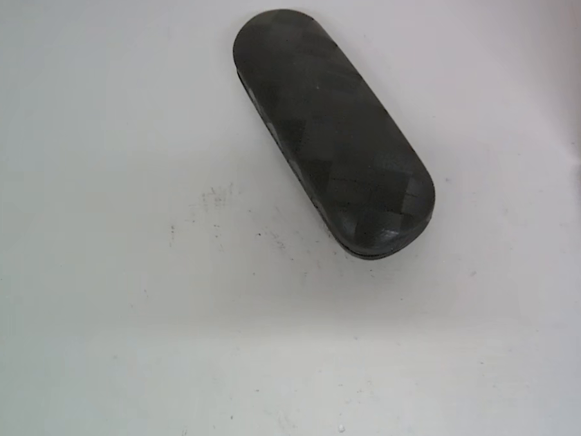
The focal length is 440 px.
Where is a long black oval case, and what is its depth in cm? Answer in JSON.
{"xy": [363, 176], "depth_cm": 22.6}
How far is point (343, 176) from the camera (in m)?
0.23
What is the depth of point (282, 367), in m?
0.24
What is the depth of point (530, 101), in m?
0.26
